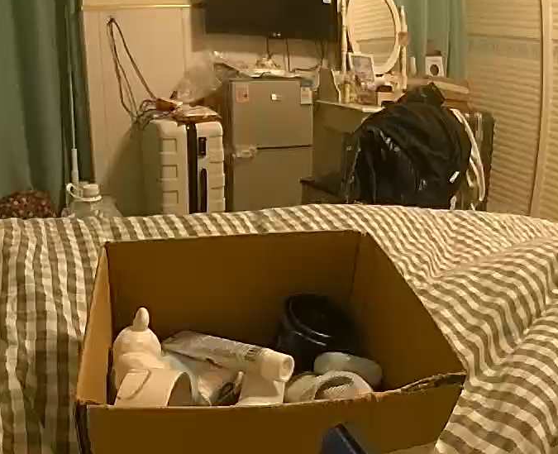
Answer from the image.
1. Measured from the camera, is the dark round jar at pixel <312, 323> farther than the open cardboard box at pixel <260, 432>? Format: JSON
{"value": true}
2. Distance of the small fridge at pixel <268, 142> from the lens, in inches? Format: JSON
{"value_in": 85.6}
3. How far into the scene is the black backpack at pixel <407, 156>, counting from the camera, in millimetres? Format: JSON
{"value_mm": 1562}
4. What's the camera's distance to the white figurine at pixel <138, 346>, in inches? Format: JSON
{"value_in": 13.4}
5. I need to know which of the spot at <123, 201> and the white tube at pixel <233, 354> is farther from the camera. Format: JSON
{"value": "spot at <123, 201>"}
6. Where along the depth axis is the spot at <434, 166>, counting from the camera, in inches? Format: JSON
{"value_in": 61.3}
